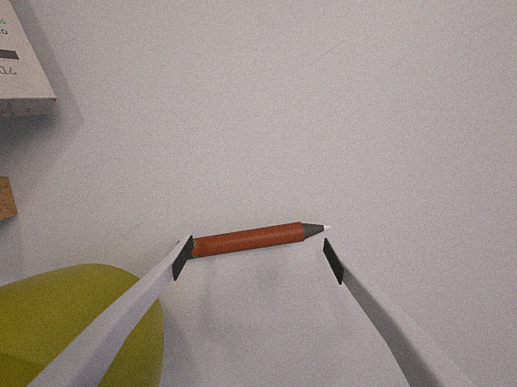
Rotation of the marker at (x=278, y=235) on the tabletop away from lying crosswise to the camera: 9 degrees
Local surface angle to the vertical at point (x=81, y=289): 14 degrees
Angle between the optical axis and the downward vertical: 15 degrees
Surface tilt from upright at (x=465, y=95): 90 degrees
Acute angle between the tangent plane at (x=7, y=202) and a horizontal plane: 90 degrees
